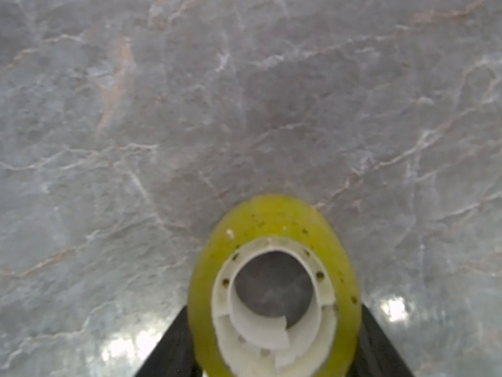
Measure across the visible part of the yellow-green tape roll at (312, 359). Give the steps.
Real span ≈ 4.4 cm
Edge pixels: (188, 320), (358, 287)
Apparent span = √((358 − 188)² + (320 − 287)²) = 173 px
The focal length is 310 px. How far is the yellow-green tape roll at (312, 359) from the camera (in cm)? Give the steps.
Distance from the camera = focal length × real span ÷ apparent span = 310 × 4.4 ÷ 173 = 7.9 cm
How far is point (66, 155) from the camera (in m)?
0.097
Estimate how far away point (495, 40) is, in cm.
9.1
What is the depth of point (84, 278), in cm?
10.0
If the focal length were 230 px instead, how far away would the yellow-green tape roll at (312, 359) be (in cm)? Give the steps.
Distance from the camera = focal length × real span ÷ apparent span = 230 × 4.4 ÷ 173 = 5.8 cm
